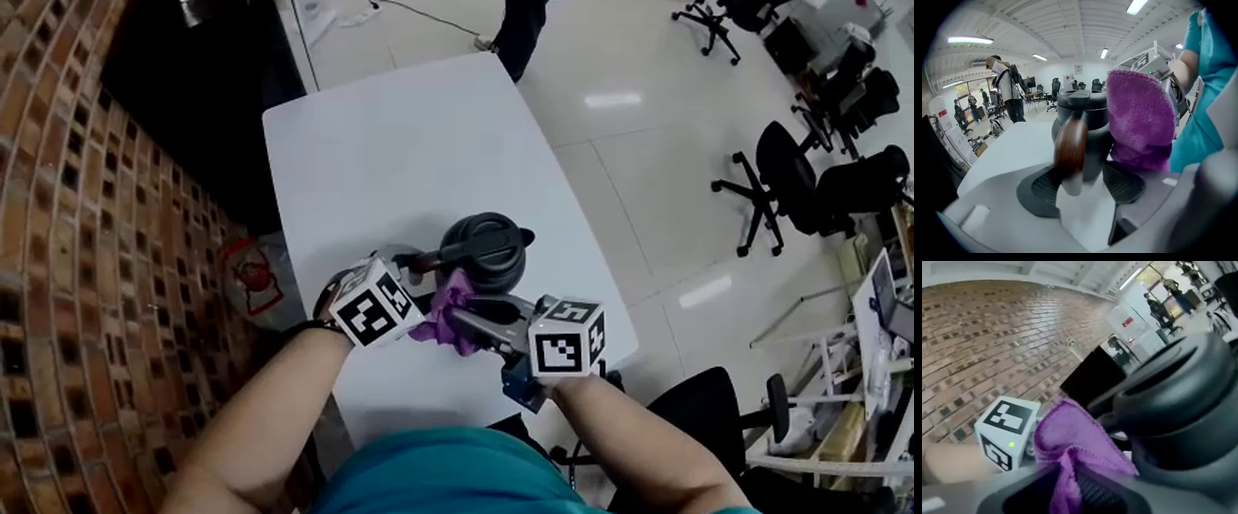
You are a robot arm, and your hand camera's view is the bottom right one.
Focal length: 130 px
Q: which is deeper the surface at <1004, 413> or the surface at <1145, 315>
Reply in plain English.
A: I think the surface at <1145, 315>.
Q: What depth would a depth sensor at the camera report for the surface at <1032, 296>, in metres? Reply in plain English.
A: I'd estimate 1.35 m.
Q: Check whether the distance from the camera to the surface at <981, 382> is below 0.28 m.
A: no
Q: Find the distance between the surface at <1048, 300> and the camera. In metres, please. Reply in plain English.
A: I'd estimate 1.53 m.
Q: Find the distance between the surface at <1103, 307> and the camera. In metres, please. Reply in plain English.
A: 3.22 m, roughly.
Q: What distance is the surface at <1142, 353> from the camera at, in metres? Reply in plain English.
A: That's 1.45 m.
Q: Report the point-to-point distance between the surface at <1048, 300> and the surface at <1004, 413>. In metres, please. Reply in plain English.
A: Around 1.81 m, point to point.
